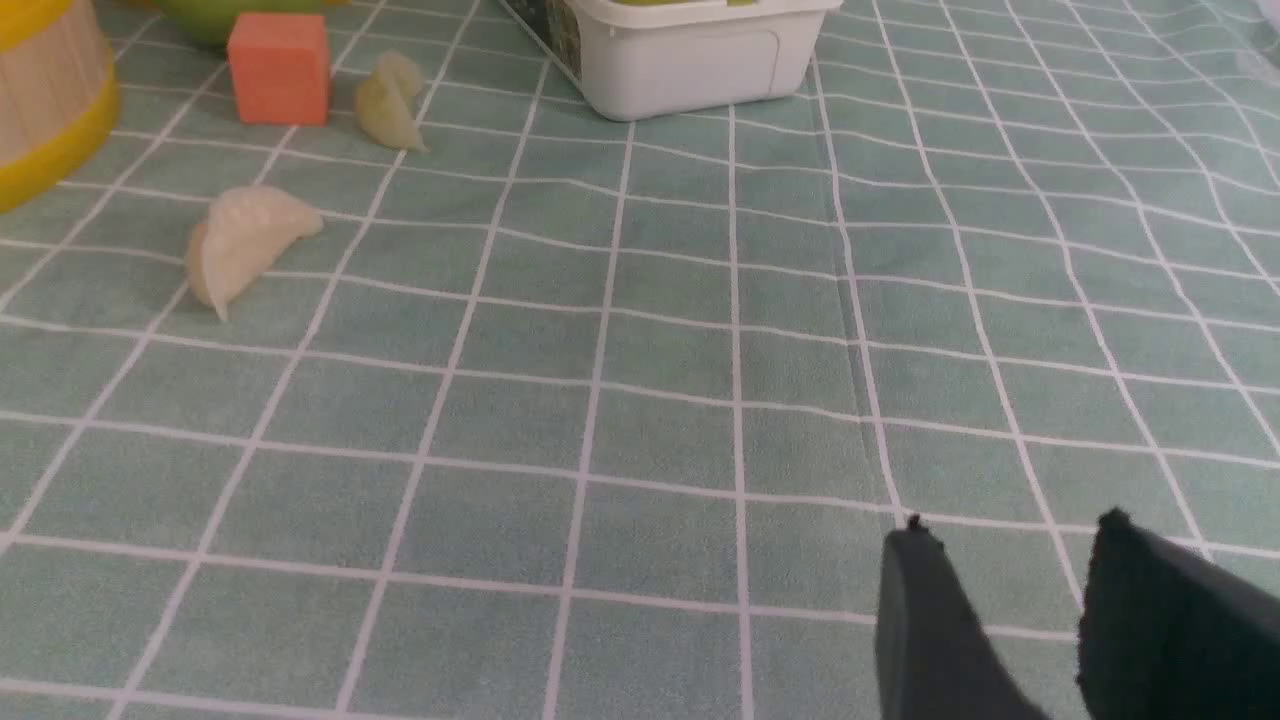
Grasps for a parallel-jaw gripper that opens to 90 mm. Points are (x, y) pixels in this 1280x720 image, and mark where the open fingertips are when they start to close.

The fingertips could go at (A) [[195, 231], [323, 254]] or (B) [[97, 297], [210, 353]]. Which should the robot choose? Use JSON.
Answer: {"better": "A", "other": "misses"}

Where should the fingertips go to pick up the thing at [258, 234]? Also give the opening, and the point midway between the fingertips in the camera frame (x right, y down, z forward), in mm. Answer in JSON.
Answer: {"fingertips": [[144, 260], [288, 299]], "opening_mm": 53, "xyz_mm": [-148, -32, 306]}

